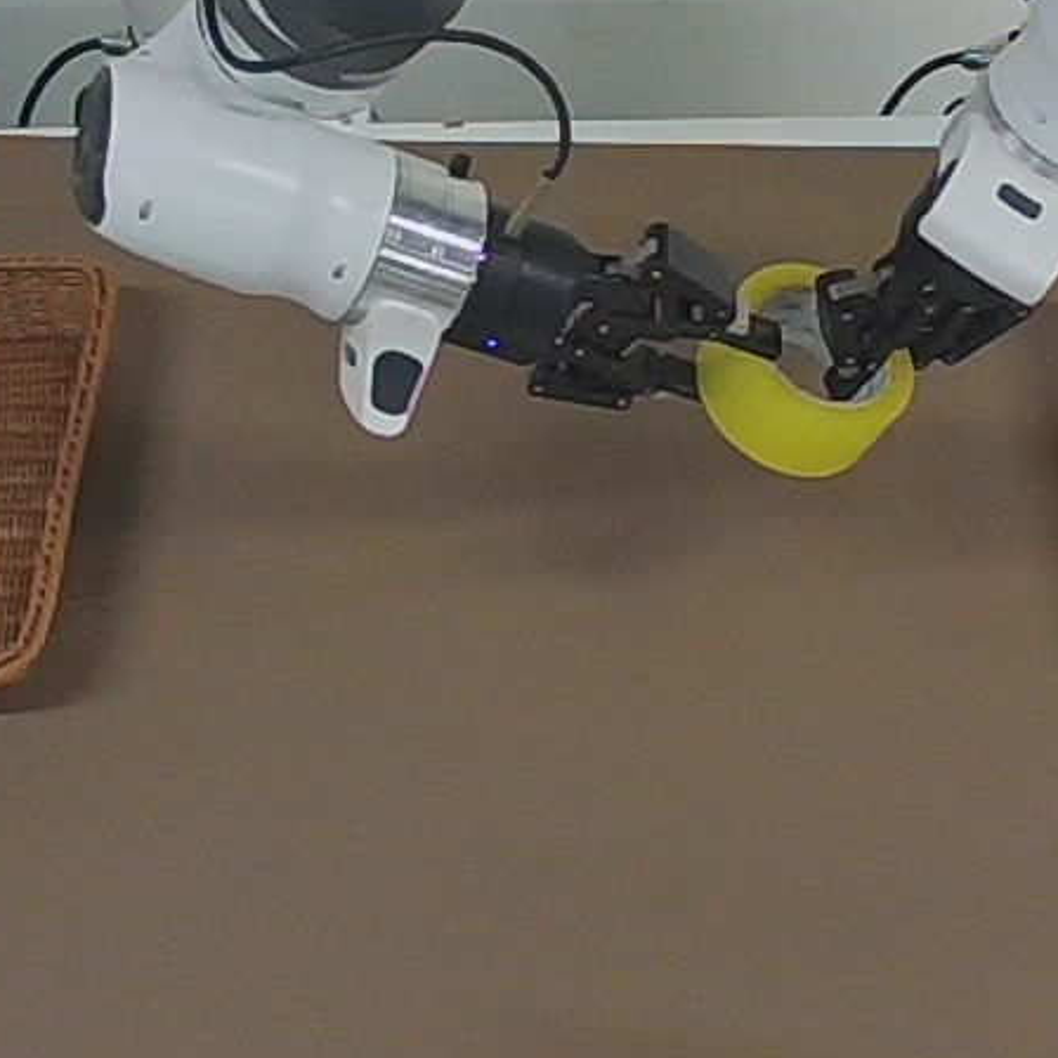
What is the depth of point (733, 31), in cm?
194.0
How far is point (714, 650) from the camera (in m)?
0.968
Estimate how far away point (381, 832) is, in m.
0.894
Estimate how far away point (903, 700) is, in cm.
95.3
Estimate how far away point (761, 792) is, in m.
0.913
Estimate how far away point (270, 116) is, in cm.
64.3
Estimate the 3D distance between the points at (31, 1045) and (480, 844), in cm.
27.1
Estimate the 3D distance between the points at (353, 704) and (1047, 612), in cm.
47.0
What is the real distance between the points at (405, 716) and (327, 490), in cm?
18.9
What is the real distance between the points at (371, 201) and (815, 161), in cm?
65.8
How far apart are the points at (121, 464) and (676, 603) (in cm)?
41.3
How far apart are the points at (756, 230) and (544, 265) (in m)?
0.516
